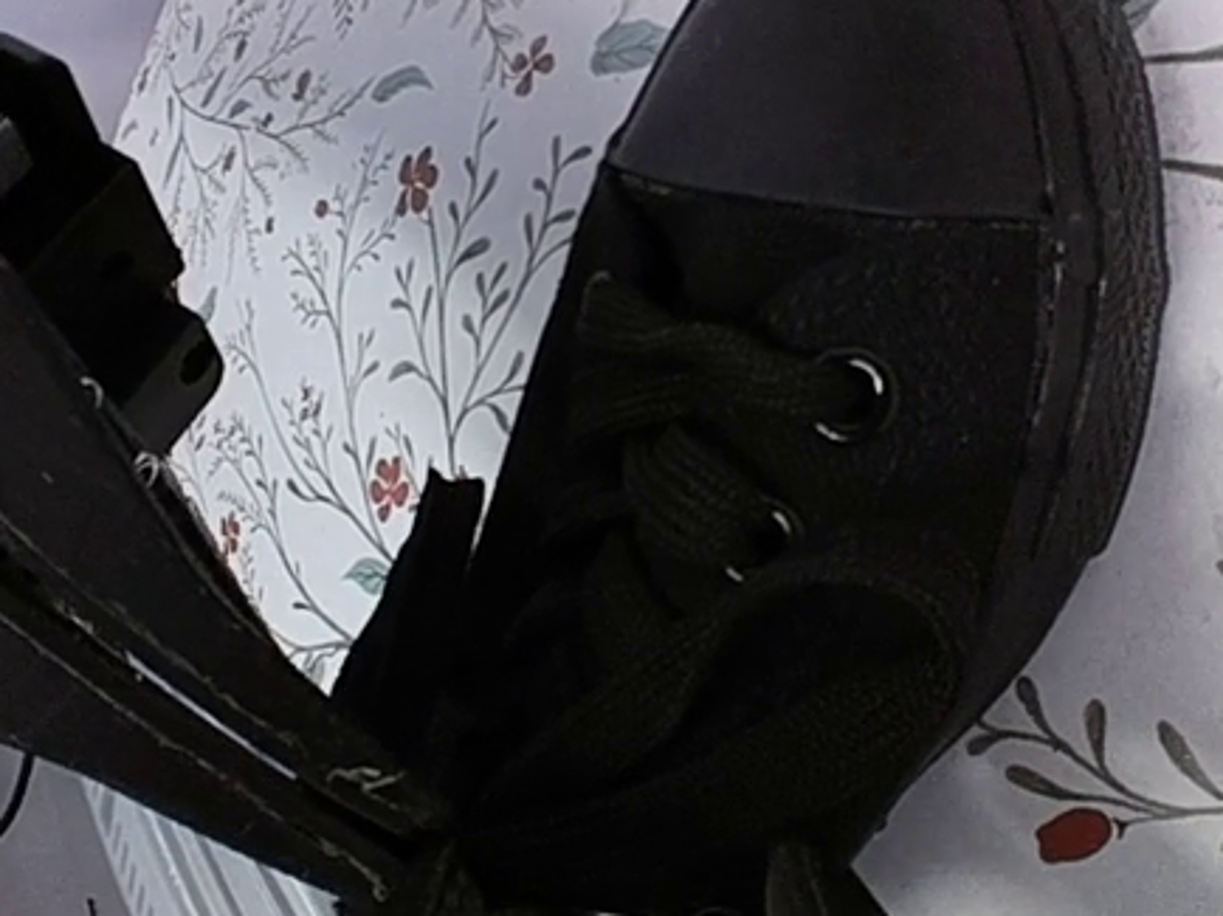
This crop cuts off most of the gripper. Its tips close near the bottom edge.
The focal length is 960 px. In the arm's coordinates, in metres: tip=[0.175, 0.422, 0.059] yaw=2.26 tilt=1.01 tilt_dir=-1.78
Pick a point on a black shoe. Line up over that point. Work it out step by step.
Black shoe: at (815, 477)
Spot straight below the gripper: (623, 872)
Offset right in the picture ~ 0.023 m
Offset up in the picture ~ 0.041 m
Picture right, in the arm's axes = (cos(yaw), sin(yaw)) = (cos(2.26), sin(2.26)) = (-0.636, 0.772)
Picture up, in the arm's axes = (-sin(yaw), cos(yaw)) = (-0.772, -0.636)
Move = offset right * picture right + offset up * picture up = 0.023 * (-0.636, 0.772) + 0.041 * (-0.772, -0.636) = (-0.046, -0.008) m
New position = tip + move = (0.175, 0.422) + (-0.046, -0.008) = (0.129, 0.414) m
Length of the move = sqrt((-0.046)**2 + (-0.008)**2) = 0.047 m
Lined up before moving (within 0.02 m)? 0.047 >= 0.02, so no
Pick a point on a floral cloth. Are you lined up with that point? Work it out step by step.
Floral cloth: at (1215, 844)
Spot straight below the gripper: (623, 872)
Offset right in the picture ~ 0.052 m
Offset up in the picture ~ -0.006 m (as if seen from straight overhead; perspective puts the point's pixel above the landing spot)
Picture right, in the arm's axes = (cos(yaw), sin(yaw)) = (cos(2.26), sin(2.26)) = (-0.636, 0.772)
Picture up, in the arm's axes = (-sin(yaw), cos(yaw)) = (-0.772, -0.636)
Move = offset right * picture right + offset up * picture up = 0.052 * (-0.636, 0.772) + (-0.006) * (-0.772, -0.636) = (-0.028, 0.044) m
New position = tip + move = (0.175, 0.422) + (-0.028, 0.044) = (0.147, 0.466) m
Length of the move = sqrt((-0.028)**2 + 0.044**2) = 0.052 m
Lined up (within 0.02 m)? 0.052 >= 0.02, so no
